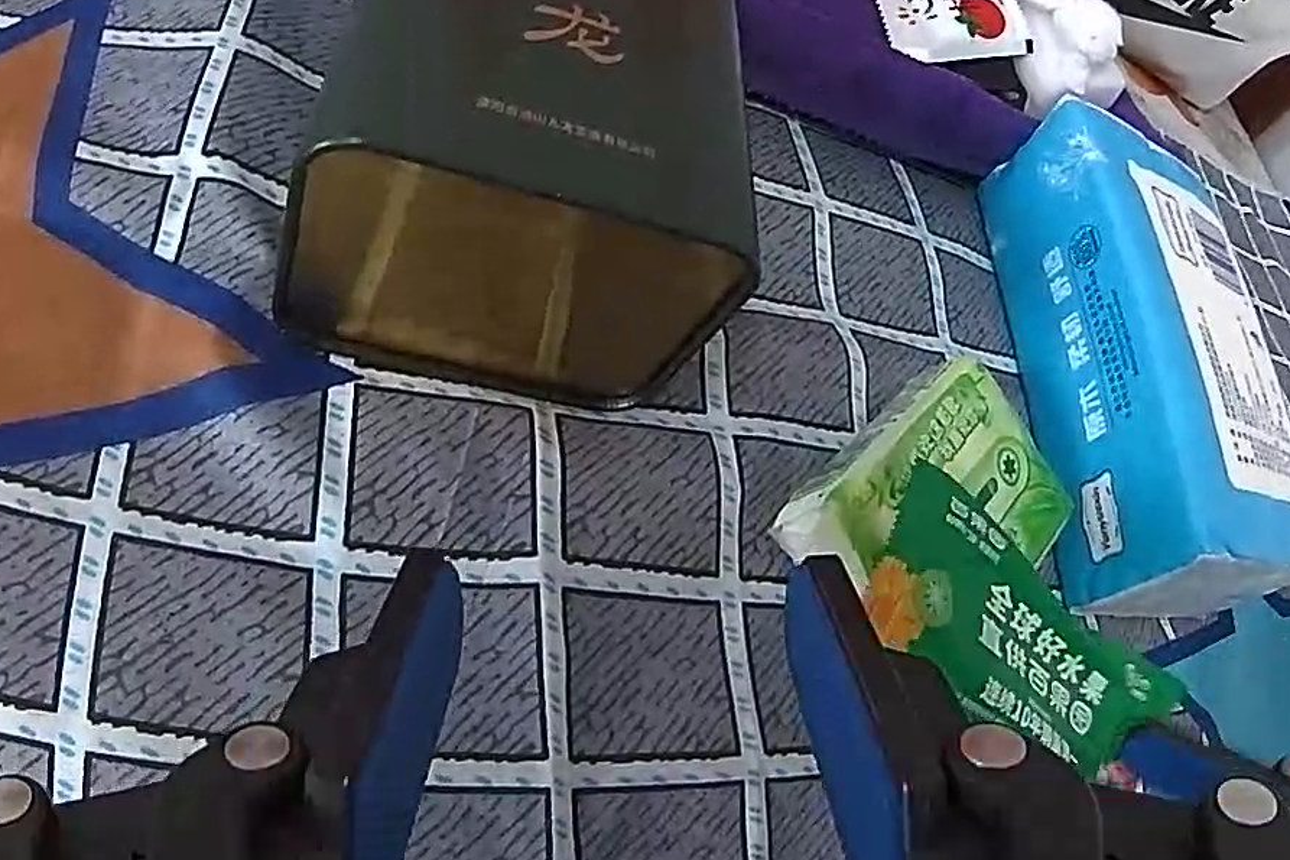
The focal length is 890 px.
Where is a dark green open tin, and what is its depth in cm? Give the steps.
Position in the image: (538, 116)
Endpoints: (333, 62), (750, 183)
Apparent size = √((750 - 333)² + (183 - 62)²) = 434 px
Real size ≈ 7.4 cm
Distance from the camera = focal length × real size / apparent size = 890 × 7.4 / 434 = 15.2 cm
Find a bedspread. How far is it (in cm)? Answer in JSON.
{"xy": [234, 622], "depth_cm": 13.9}
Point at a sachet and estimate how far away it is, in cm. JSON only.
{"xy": [1014, 622], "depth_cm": 18.6}
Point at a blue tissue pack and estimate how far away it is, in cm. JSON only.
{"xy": [1144, 347], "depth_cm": 21.5}
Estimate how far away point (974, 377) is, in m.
0.215
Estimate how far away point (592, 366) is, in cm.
18.0
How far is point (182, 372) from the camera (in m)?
0.156
